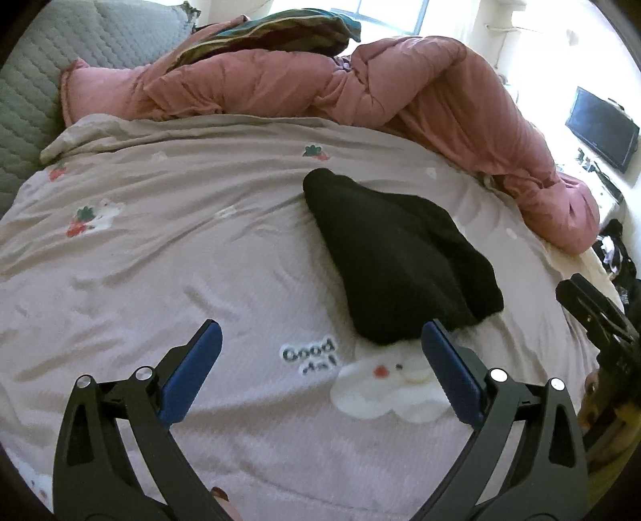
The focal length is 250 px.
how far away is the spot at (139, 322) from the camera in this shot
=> About 6.9 inches from the camera.
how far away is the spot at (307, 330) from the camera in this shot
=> About 8.4 inches from the camera.
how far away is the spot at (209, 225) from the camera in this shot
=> About 11.4 inches from the camera.
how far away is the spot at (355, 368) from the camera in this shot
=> About 7.2 inches from the camera.
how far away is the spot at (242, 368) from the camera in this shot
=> About 6.8 inches from the camera.
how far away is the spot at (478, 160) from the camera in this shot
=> About 21.8 inches from the camera.
